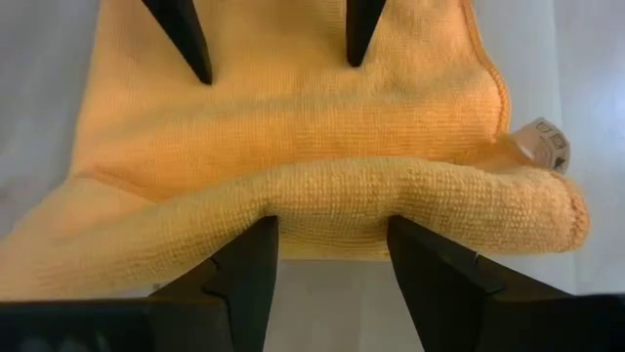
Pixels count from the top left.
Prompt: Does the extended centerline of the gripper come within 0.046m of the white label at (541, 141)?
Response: no

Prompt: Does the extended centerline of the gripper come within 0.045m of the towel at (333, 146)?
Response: yes

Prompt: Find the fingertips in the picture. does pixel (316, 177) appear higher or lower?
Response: In the picture, pixel (316, 177) appears higher than the fingertips.

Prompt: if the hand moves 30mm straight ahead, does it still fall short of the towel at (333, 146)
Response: yes

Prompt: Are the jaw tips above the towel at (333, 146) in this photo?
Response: No.

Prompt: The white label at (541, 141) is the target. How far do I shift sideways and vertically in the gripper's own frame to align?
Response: Move 0.081m right and 0.025m up.

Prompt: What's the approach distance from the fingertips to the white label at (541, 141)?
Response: Looks like 0.027m.

